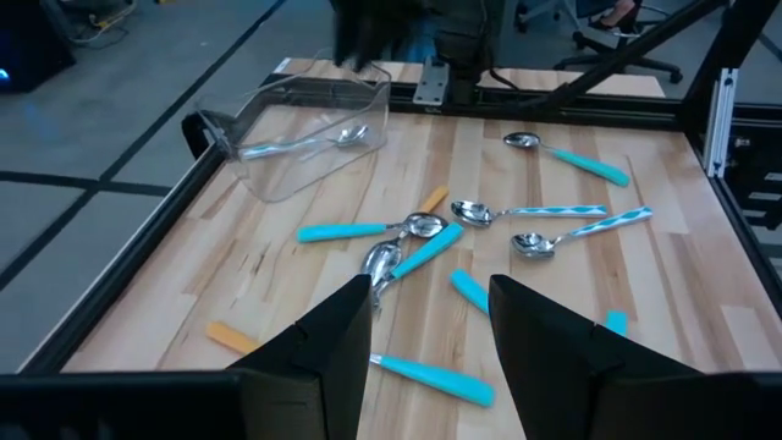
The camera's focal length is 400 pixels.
Q1. Give me the range from the camera to the teal spoon handle seen at column 457, row 384. Use centimetres. Return JSON.
A1. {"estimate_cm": 36.5}

Q2. how much left or right till im lined up with the teal spoon handle seen at column 457, row 384
Use centimetres. Return JSON. Use signs: + is right.
A2. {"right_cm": 4.7}

Q3. Determine the vertical component, in the gripper camera image, of the teal spoon handle seen at column 457, row 384's offset from the gripper's pointing line. Use centimetres. Return JSON. Use signs: + is up.
A3. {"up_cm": -20.9}

